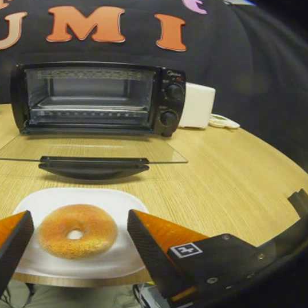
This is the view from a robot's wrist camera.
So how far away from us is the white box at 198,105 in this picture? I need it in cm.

Approximately 51.7 centimeters.

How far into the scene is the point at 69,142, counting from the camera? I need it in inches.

Roughly 13.9 inches.

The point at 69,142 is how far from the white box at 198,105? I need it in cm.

It comes to 37.2 centimeters.

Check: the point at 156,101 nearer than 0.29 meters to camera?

No

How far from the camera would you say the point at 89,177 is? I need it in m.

The point at 89,177 sits about 0.244 meters away.

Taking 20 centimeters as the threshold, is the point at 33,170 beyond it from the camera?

Yes

